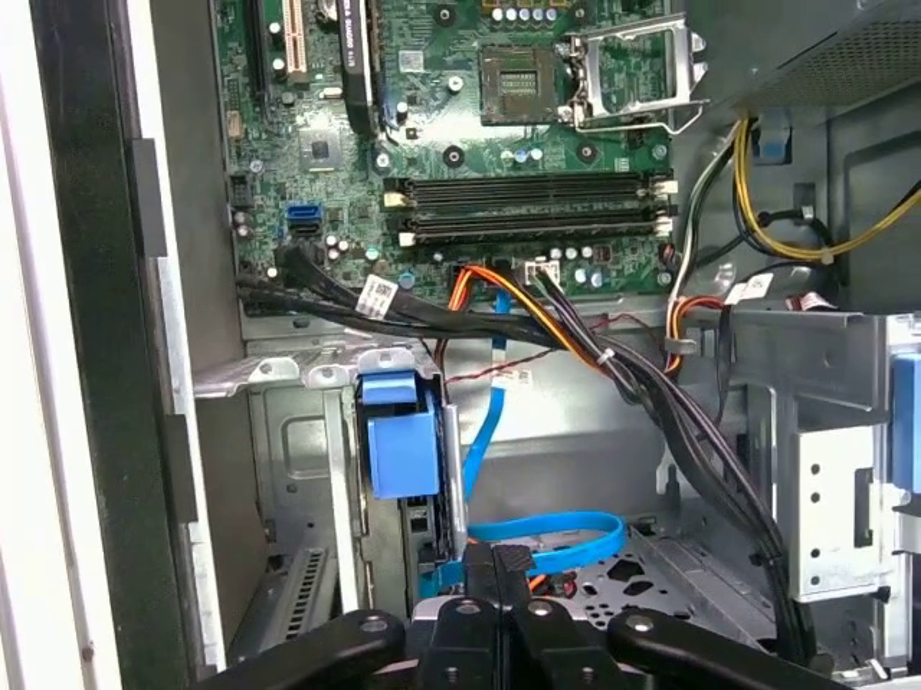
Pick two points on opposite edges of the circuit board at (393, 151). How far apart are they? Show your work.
Actual span: about 24.3 cm
Endpoints: (228, 151), (668, 151)
Apparent span = 668 - 228 = 440 px
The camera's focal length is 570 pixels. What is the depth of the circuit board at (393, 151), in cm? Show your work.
Distance = focal length * actual span / apparent span = 570 * 24.3 / 440 = 31.5 cm
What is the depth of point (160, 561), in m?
0.159
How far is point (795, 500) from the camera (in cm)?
19.6
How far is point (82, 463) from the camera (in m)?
0.153
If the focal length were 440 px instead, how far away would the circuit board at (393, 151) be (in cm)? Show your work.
Distance = focal length * actual span / apparent span = 440 * 24.3 / 440 = 24.3 cm
